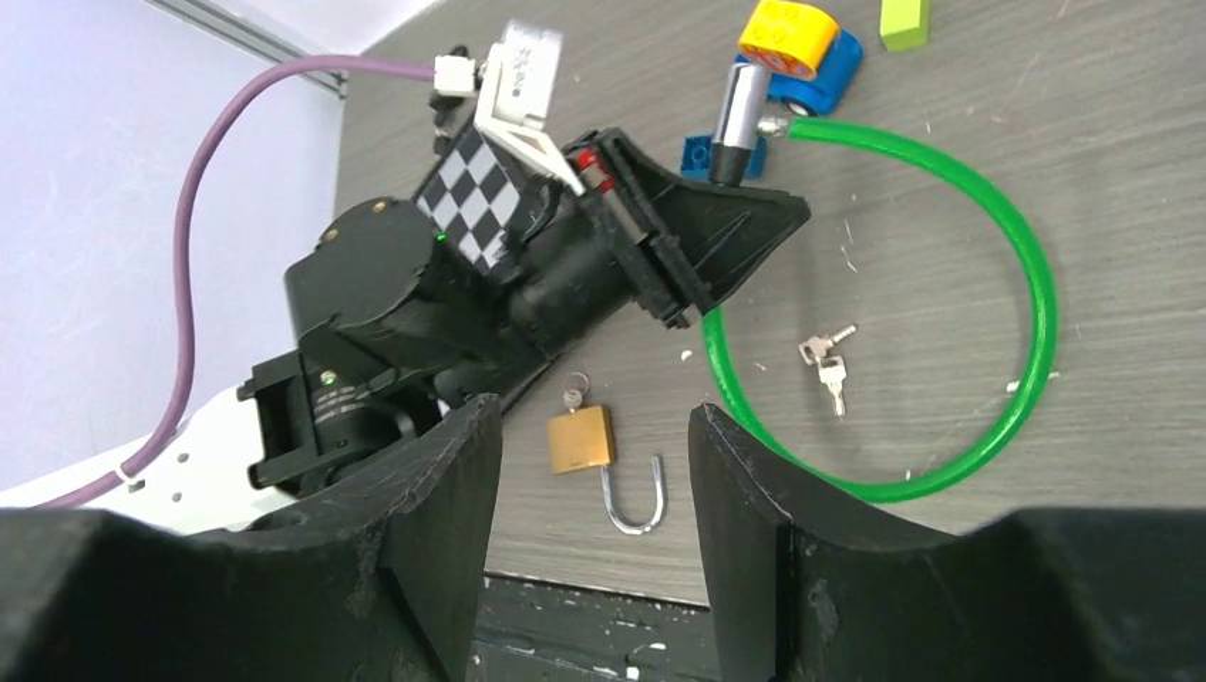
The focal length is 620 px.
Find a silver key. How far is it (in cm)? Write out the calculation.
Position in the image: (831, 365)
Opposite edges: (830, 357), (837, 414)
Size in the image = sqrt((837 - 830)^2 + (414 - 357)^2) = 57 px
Real size ≈ 3.9 cm
Depth = focal length * real size / size in the image = 620 * 3.9 / 57 = 42.4 cm
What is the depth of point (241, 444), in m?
0.282
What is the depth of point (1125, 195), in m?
0.341
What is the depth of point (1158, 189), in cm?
33.3
